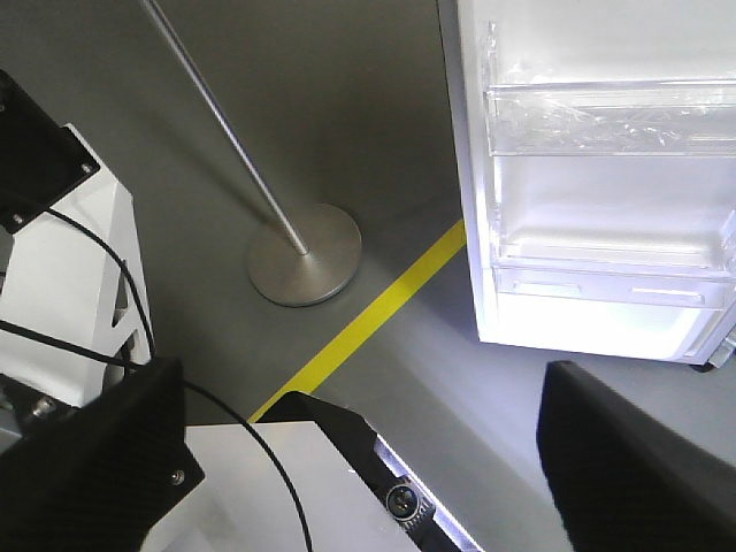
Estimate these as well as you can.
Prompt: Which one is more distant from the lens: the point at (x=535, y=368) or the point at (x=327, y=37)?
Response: The point at (x=327, y=37) sits farther back.

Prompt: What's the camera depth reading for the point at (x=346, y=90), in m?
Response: The depth is 1.618 m.

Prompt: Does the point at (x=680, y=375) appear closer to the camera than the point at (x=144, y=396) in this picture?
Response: no

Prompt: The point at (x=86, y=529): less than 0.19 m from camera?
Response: yes

